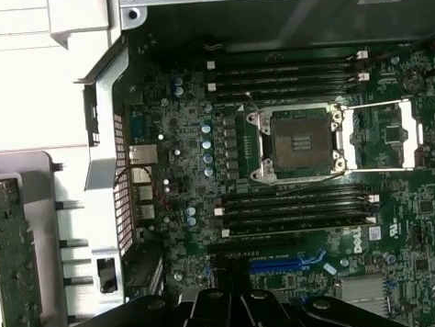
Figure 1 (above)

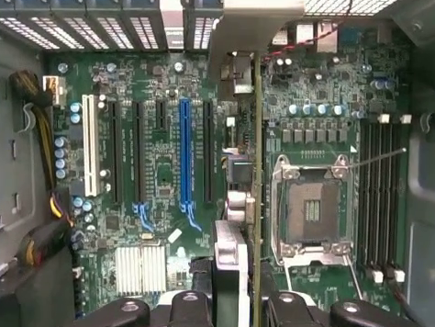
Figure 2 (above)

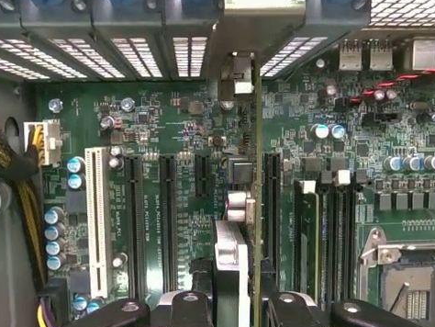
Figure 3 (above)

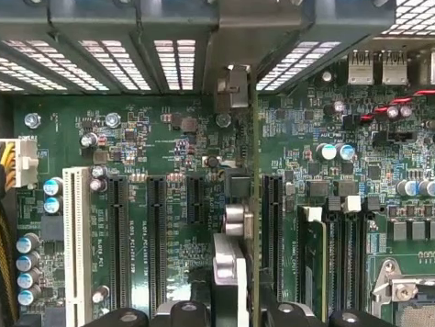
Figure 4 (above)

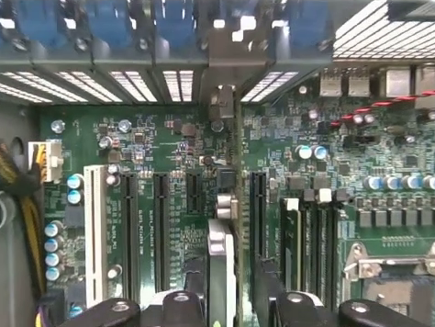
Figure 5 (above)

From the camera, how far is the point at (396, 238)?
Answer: approximately 24.2 cm
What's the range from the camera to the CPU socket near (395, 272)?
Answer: approximately 24.1 cm
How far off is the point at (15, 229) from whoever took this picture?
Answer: approximately 20.2 cm
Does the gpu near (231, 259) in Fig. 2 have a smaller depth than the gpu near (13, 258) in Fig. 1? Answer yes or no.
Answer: yes
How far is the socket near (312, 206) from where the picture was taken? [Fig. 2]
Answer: approximately 33.5 cm
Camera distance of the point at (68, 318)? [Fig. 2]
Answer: approximately 29.7 cm
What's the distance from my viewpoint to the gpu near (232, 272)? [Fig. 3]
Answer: approximately 12.3 cm
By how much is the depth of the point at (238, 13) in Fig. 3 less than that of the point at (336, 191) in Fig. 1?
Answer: 25.1 cm
